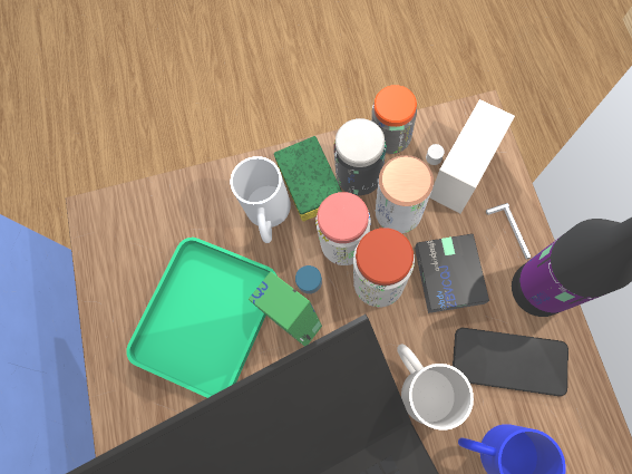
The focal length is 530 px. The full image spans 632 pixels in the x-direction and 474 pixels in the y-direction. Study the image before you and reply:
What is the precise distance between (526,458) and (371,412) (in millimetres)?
208

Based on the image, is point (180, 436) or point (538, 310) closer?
point (180, 436)

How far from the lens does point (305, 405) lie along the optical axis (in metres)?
0.566

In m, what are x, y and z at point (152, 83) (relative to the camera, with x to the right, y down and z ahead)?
(-0.567, -0.533, 1.857)

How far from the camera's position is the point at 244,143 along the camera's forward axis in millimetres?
1767

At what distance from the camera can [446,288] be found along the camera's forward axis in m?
0.686

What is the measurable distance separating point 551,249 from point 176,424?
0.429 meters

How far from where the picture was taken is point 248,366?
705 millimetres

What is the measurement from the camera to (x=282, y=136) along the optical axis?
1764mm

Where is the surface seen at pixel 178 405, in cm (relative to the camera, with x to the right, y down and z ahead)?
(-17.9, 22.0, 69.7)

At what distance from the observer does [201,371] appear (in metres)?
0.704

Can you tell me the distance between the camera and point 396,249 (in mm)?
578

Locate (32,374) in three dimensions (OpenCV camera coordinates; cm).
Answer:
(-41.7, 20.2, 79.3)

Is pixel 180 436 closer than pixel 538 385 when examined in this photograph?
Yes

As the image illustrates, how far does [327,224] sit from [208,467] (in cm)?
29.5

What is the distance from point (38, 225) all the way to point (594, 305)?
5.348 ft

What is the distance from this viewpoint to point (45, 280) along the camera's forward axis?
0.895 metres

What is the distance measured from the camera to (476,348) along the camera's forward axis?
68.2 centimetres

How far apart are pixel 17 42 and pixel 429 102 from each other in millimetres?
1487

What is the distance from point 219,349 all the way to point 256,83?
130.9 cm
